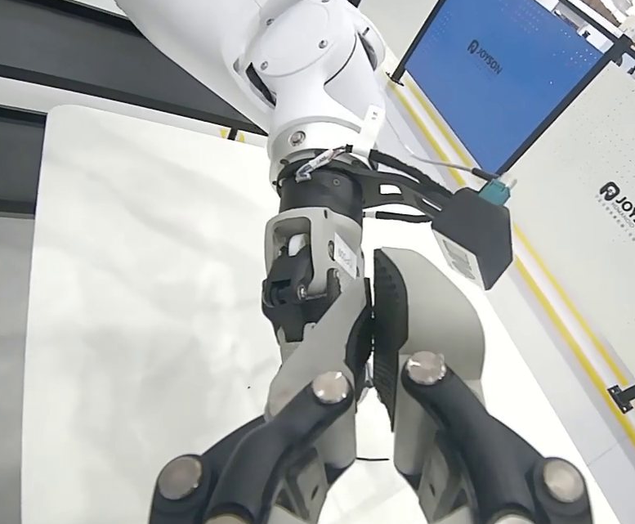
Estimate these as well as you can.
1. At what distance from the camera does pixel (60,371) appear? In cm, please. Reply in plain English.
Pixel (60,371) is at a depth of 30.3 cm.
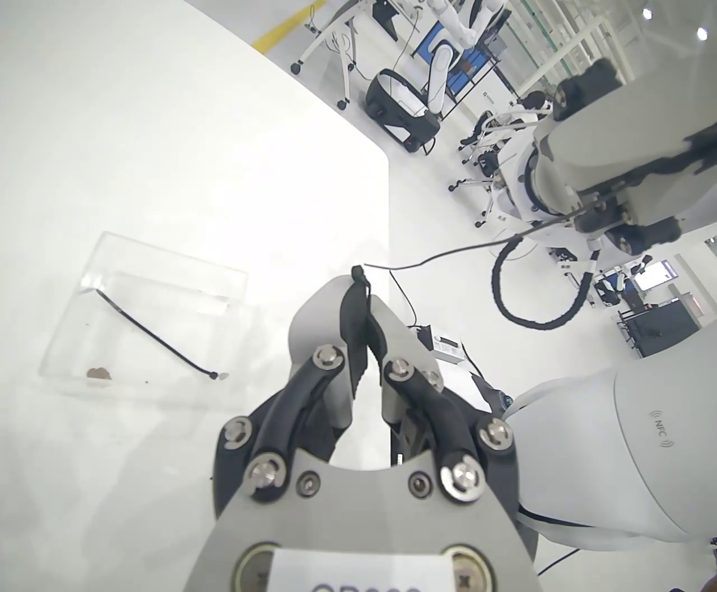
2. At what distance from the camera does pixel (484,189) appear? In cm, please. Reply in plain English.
Pixel (484,189) is at a depth of 331.3 cm.
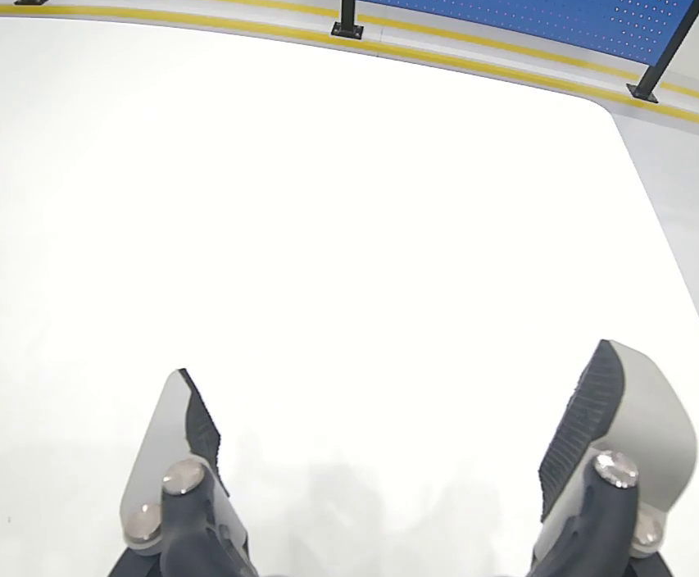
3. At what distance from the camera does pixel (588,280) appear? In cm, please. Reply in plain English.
Pixel (588,280) is at a depth of 26.7 cm.
